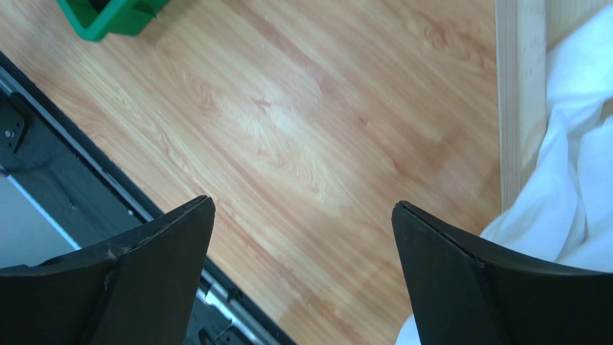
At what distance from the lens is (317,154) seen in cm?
33.2

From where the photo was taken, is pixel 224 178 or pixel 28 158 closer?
pixel 224 178

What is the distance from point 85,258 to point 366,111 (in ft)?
0.894

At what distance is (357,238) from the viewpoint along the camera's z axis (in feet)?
1.108

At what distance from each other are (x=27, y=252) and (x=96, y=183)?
21.8 cm

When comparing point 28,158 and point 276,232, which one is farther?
point 28,158

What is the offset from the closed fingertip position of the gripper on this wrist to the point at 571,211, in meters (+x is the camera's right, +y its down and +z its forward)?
(0.180, 0.010, 0.055)

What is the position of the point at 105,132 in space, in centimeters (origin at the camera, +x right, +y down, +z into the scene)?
(-26.7, -5.3, 41.5)

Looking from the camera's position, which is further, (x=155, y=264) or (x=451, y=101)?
(x=451, y=101)

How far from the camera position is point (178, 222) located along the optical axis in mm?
112

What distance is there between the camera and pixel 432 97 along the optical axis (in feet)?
0.944

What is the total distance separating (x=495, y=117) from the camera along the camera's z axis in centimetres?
27.6

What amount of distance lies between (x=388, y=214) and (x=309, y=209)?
0.086m

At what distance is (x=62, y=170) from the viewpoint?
448mm

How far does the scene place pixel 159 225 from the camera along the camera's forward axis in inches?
4.18

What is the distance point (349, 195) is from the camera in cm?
33.1

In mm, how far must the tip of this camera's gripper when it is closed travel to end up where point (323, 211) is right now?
197

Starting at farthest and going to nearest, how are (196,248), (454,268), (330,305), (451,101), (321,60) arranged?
(330,305) → (321,60) → (451,101) → (196,248) → (454,268)

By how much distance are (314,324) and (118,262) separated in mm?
347

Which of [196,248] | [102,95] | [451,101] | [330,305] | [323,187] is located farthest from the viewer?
[102,95]

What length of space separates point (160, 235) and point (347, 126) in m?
0.246

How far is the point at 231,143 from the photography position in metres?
0.360

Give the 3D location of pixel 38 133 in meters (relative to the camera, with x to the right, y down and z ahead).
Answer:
(-0.389, -0.056, 0.449)

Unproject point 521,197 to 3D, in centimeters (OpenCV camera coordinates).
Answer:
(15.7, 1.9, 21.8)

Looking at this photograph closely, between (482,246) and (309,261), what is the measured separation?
0.945 feet

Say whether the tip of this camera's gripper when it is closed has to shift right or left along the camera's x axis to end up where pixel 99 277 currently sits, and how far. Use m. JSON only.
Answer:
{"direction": "left", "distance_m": 0.045}

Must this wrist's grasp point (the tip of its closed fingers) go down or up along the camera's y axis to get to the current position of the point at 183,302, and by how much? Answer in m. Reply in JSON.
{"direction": "down", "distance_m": 0.032}
